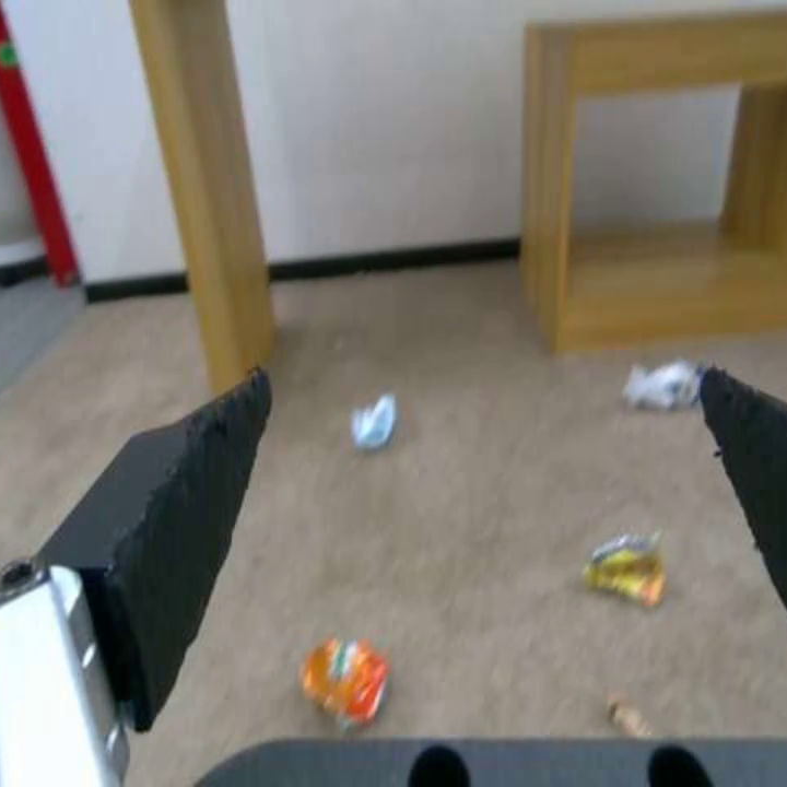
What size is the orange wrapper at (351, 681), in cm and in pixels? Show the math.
True size ~ 8.8 cm
Edge pixels: (315, 649), (378, 704)
Size in the image = sqrt((378 - 315)**2 + (704 - 649)**2) = 84 px
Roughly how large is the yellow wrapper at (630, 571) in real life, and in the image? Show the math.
True size ~ 9.9 cm
Edge pixels: (584, 574), (663, 569)
Size in the image = sqrt((663 - 584)**2 + (574 - 569)**2) = 79 px
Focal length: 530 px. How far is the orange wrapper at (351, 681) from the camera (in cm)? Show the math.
Depth = focal length * true size / size in the image = 530 * 8.8 / 84 = 55.5 cm
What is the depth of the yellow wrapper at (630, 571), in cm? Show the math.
Depth = focal length * true size / size in the image = 530 * 9.9 / 79 = 66.4 cm
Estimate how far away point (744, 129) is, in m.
1.29
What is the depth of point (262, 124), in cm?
137.6
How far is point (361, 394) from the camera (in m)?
1.05
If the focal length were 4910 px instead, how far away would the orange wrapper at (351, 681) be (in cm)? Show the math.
Depth = focal length * true size / size in the image = 4910 * 8.8 / 84 = 514.4 cm
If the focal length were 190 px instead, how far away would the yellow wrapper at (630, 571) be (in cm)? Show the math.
Depth = focal length * true size / size in the image = 190 * 9.9 / 79 = 23.8 cm
